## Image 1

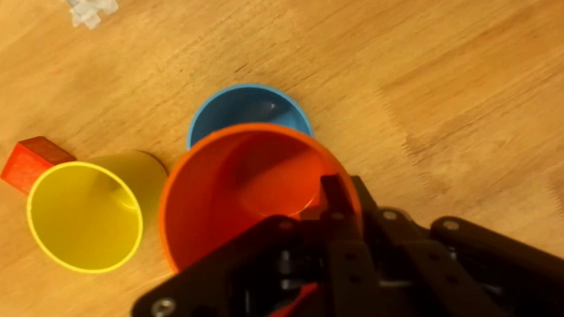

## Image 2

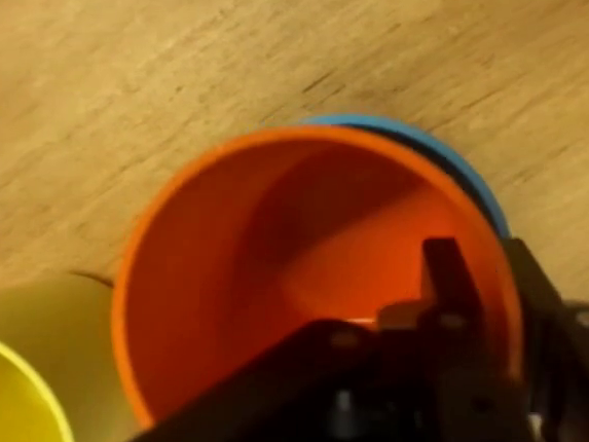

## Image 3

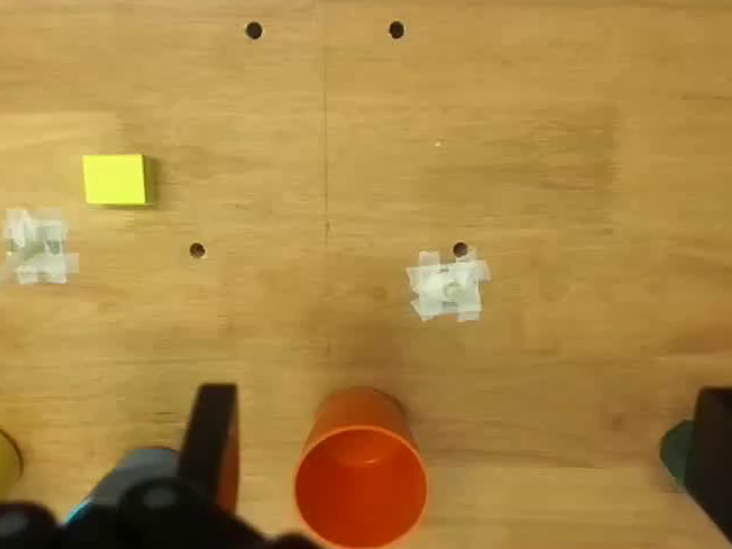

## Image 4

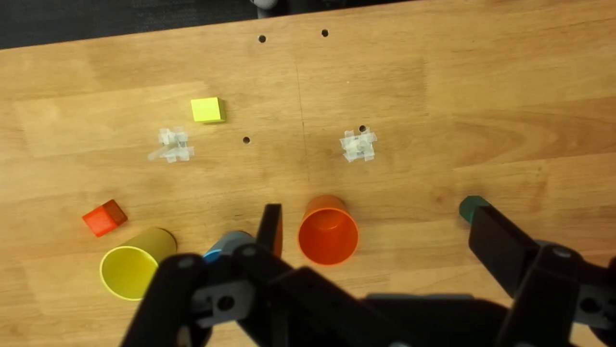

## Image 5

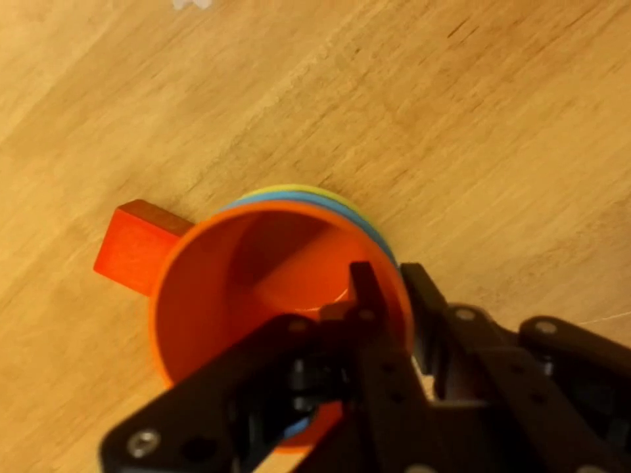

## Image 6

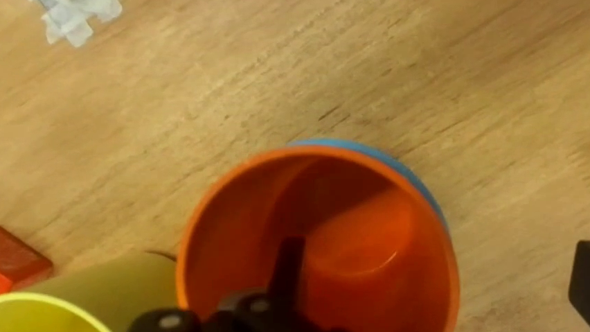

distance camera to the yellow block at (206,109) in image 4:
45.1 cm.
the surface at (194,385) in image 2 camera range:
16.6 cm.
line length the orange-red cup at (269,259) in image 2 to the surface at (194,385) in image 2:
5.1 cm.
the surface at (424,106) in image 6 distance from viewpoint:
22.3 cm.
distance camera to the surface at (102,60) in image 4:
46.4 cm.
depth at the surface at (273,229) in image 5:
21.6 cm.
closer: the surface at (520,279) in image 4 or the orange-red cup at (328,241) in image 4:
The surface at (520,279) in image 4.
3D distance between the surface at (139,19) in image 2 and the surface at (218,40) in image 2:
2.9 cm.
